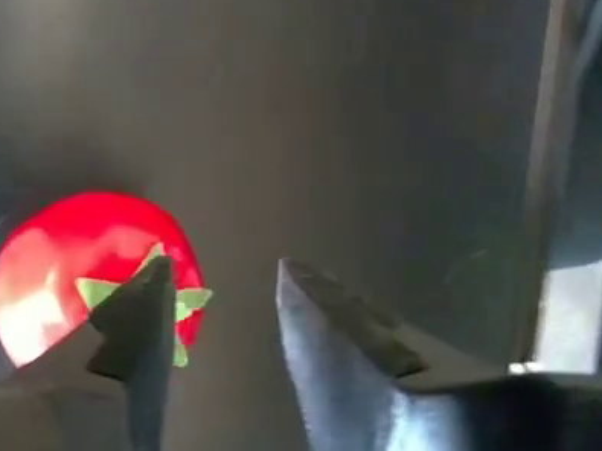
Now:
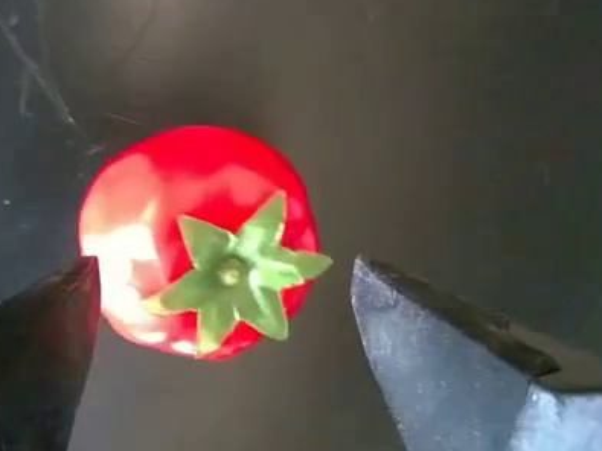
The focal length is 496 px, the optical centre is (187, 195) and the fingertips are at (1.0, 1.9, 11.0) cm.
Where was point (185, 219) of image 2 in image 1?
[82, 281]
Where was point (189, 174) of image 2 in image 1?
[81, 240]
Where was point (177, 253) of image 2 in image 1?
[80, 312]
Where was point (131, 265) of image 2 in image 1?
[43, 328]
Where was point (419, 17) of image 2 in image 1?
[258, 74]
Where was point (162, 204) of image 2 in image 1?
[61, 271]
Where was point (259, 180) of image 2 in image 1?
[141, 234]
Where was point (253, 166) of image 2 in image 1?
[134, 223]
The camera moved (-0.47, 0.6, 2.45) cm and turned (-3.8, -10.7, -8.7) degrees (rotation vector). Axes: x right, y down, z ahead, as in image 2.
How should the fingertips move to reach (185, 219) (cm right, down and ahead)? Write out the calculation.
Match in image 1: (82, 281)
Lens distortion: small
Without the rotation = (82, 281) rotated by (3.8, 10.7, 8.7) degrees = (167, 236)
Parallax in x = 167 - 185 = -18 px
Pixels from centre = 167 - 187 = -20 px
Depth = (focal length × move right - pixels from centre × move ahead) / parallax = (496 × (-0.47) - (-20) × 2.45) / (-18) = (-233.12 - (-49)) / (-18) = -184.12 / (-18) = 10.2 cm
Right of the camera = (x - centre x) × depth / focal length = (185 - 187) × 10.2 / 496 = 0.0 cm
Down from the camera = (y - centre y) × depth / focal length = (219 - 195) × 10.2 / 496 = 0.5 cm
From the fingertips = (right, down, depth) - fingertips = (0.0, 0.5, 10.2) - (1.0, 1.9, 11.0) = (-1.0, -1.4, -0.8) cm
Between the fingers? maybe
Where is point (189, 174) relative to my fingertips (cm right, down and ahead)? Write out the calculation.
Match in image 1: (81, 240)
Lens distortion: small
Without the rotation = (81, 240) rotated by (3.8, 10.7, 8.7) degrees = (172, 197)
Parallax in y = 197 - 174 = 23 px
Pixels from centre = 197 - 195 = 2 px
Depth = (focal length × move down - pixels from centre × move ahead) / parallax = (496 × 0.6 - 2 × 2.45) / 23 = (297.6 - 4.9) / 23 = 292.7 / 23 = 12.7 cm
Right of the camera = (x - centre x) × depth / focal length = (189 - 187) × 12.7 / 496 = 0.1 cm
Down from the camera = (y - centre y) × depth / focal length = (174 - 195) × 12.7 / 496 = -0.5 cm
From the fingertips = (right, down, depth) - fingertips = (0.1, -0.5, 12.7) - (1.0, 1.9, 11.0) = (-0.9, -2.4, 1.7) cm
Between the fingers? no
